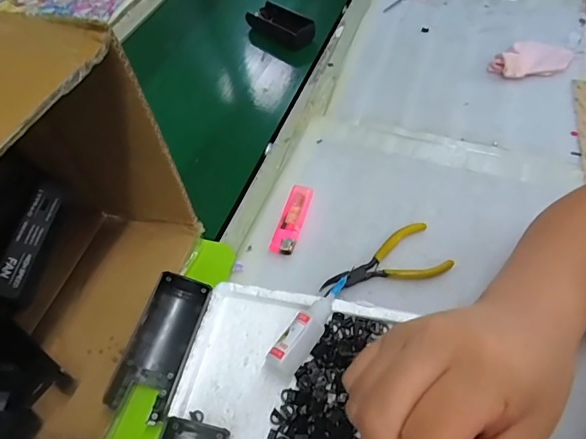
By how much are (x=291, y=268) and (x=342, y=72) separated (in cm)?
29.1

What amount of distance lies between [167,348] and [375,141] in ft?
1.011

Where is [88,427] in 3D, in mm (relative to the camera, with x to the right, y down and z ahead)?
(-149, 151, 320)

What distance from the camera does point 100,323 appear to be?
37.7 cm

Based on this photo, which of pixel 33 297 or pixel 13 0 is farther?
pixel 13 0

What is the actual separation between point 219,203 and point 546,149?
114.9cm

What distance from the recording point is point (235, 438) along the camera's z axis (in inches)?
12.12

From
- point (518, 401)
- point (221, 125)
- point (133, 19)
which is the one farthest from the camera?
point (221, 125)

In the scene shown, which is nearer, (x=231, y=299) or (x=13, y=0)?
(x=231, y=299)

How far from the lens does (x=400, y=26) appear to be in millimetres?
624

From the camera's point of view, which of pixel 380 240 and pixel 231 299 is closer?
pixel 231 299

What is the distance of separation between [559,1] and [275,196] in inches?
21.35

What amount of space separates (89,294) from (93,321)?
0.095ft

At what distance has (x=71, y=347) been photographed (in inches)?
14.37

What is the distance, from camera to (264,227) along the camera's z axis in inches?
17.01

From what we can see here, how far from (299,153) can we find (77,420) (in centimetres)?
32.5

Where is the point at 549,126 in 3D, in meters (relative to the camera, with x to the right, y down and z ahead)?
(0.292, -0.106, 0.501)

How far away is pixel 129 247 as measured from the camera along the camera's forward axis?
42.2 cm

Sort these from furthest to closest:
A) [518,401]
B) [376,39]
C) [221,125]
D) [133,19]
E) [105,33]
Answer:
[221,125], [133,19], [376,39], [105,33], [518,401]

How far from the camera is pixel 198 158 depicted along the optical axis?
1400mm

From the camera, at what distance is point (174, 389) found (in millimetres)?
322

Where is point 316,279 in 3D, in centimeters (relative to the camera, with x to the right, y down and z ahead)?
(2.1, 5.4, 39.5)

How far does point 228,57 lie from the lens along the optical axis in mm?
1093
